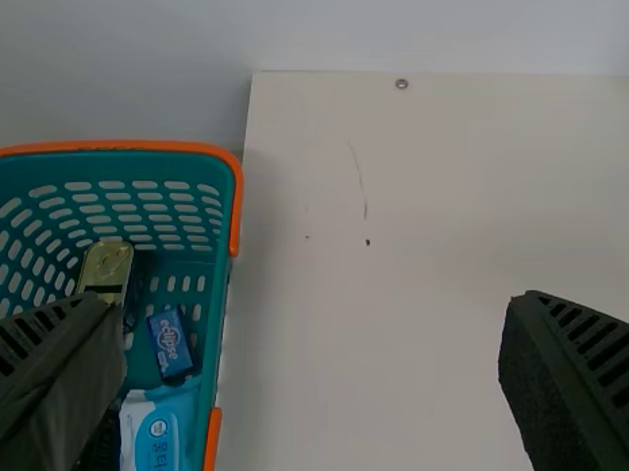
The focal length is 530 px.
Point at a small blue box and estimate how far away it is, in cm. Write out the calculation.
Position in the image: (169, 343)
Opposite edges: (152, 346), (185, 338)
Size in the image = √((185 - 152)² + (346 - 338)²) = 34 px
Actual size ≈ 3.7 cm
Depth = focal length × actual size / size in the image = 530 × 3.7 / 34 = 57.7 cm
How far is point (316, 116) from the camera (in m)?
0.567
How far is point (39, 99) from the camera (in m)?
0.620
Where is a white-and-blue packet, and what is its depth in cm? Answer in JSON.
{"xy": [157, 458], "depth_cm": 48.9}
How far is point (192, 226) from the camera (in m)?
0.588
